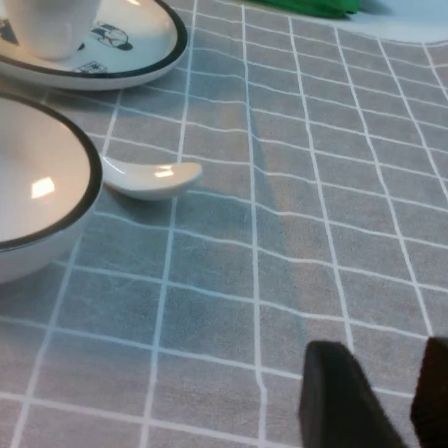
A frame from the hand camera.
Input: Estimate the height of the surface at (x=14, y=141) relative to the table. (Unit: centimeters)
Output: 3.5
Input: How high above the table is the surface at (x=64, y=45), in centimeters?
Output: 1.8
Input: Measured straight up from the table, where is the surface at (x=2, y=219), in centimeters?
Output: 2.3
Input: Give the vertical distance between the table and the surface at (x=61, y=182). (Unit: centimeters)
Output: 3.8
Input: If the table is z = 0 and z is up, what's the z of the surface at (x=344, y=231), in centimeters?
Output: 0.0
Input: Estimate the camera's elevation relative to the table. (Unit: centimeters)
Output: 21.9
